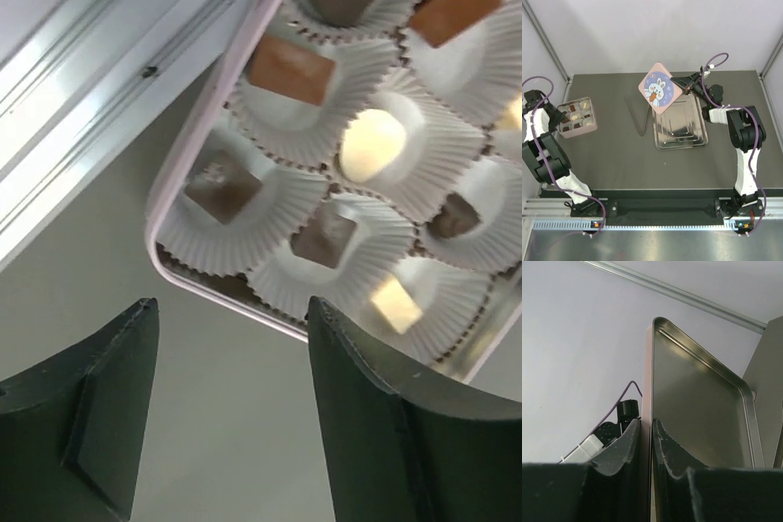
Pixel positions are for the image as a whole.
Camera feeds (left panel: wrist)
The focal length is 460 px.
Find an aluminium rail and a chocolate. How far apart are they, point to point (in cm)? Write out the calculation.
Aluminium rail: at (1, 203), depth: about 23.3 cm
Chocolate: at (372, 144), depth: about 21.6 cm
Gap in the image plane: about 18.6 cm
Depth gap = 23.3 - 21.6 = 1.7 cm
Straight-line distance = sqrt(gap in the image plane^2 + depth gap^2) = sqrt(18.6^2 + 1.7^2) = 18.7 cm
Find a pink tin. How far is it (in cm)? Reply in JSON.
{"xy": [155, 215], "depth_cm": 18.8}
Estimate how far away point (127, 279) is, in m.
0.25
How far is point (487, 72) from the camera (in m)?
0.22
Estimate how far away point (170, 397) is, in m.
0.28
